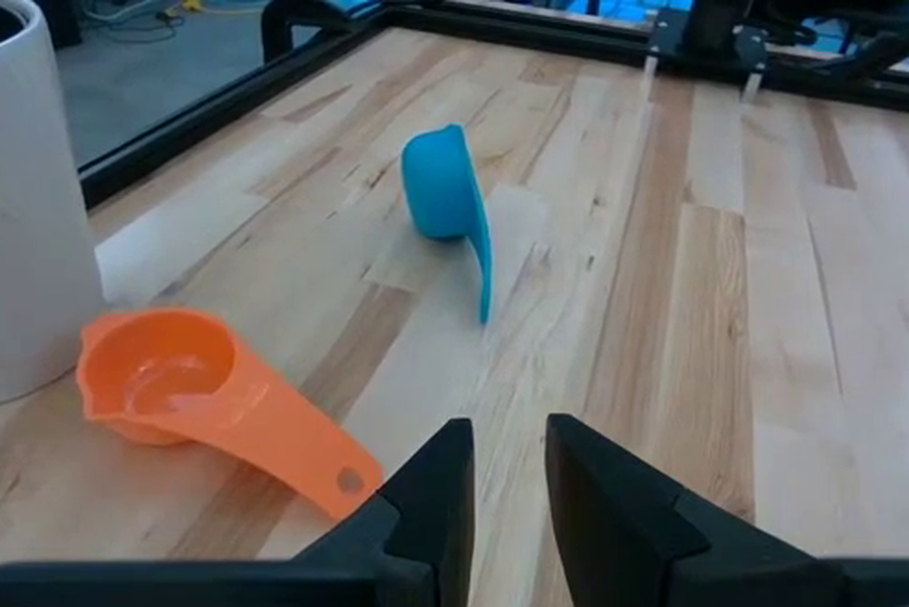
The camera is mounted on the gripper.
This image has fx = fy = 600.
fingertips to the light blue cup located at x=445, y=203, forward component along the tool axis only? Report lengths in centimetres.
25.4
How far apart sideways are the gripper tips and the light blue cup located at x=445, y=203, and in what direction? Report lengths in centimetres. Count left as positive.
1.6
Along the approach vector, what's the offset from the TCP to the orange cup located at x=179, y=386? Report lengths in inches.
5.6
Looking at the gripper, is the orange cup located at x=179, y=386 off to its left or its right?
left
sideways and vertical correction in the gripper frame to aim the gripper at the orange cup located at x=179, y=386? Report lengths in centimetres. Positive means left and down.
(13.1, 5.4)
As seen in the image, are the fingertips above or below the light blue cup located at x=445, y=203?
below
